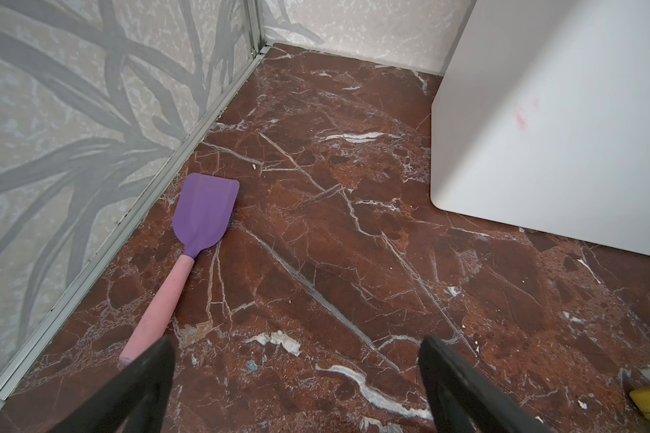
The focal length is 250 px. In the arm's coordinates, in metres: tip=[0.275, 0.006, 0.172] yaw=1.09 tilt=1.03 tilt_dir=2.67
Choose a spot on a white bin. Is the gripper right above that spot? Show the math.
White bin: at (558, 124)
Where the gripper would land: (296, 369)
Gap right in the image: about 0.195 m
Gap up in the image: about 0.140 m
Image right, in the arm's axes = (cos(yaw), sin(yaw)) = (cos(1.09), sin(1.09)) = (0.462, 0.887)
Image up, in the arm's axes = (-sin(yaw), cos(yaw)) = (-0.887, 0.462)
Move = gap right * image right + gap up * image up = 0.195 * (0.462, 0.887) + 0.140 * (-0.887, 0.462) = (-0.034, 0.238) m
Goal = tip + move = (0.275, 0.006) + (-0.034, 0.238) = (0.241, 0.244) m
Length of the move = sqrt((-0.034)^2 + 0.238^2) = 0.240 m
Lined up (within 0.02 m)? 0.240 >= 0.02, so no
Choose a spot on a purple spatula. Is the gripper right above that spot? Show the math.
Purple spatula: at (204, 212)
Where the gripper would land: (296, 369)
Gap right in the image: about -0.109 m
Gap up in the image: about 0.152 m
Image right, in the arm's axes = (cos(yaw), sin(yaw)) = (cos(1.09), sin(1.09)) = (0.462, 0.887)
Image up, in the arm's axes = (-sin(yaw), cos(yaw)) = (-0.887, 0.462)
Move = gap right * image right + gap up * image up = -0.109 * (0.462, 0.887) + 0.152 * (-0.887, 0.462) = (-0.185, -0.026) m
Goal = tip + move = (0.275, 0.006) + (-0.185, -0.026) = (0.090, -0.020) m
Length of the move = sqrt((-0.185)^2 + (-0.026)^2) = 0.187 m
Lined up (within 0.02 m)? 0.187 >= 0.02, so no
